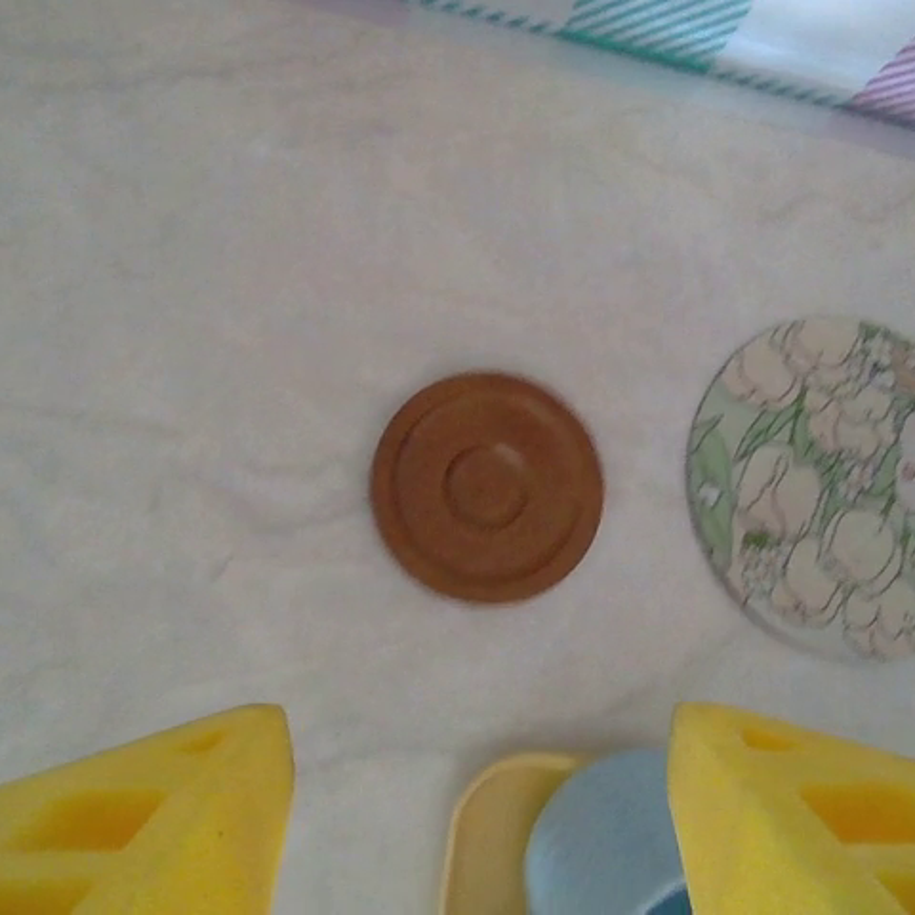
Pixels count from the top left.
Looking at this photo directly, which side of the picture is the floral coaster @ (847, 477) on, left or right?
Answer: right
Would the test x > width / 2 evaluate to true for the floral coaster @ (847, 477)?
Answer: yes
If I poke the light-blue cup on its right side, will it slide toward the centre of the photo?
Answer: yes
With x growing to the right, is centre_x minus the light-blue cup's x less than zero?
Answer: yes
